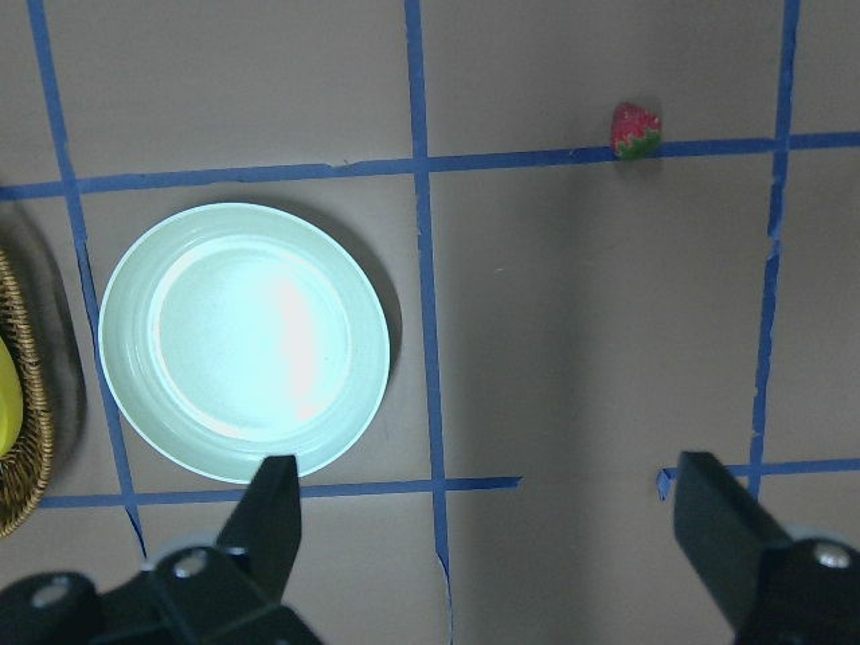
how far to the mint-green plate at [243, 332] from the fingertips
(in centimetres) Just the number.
32.3
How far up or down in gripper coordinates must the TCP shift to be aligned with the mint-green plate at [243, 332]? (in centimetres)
down 2.9
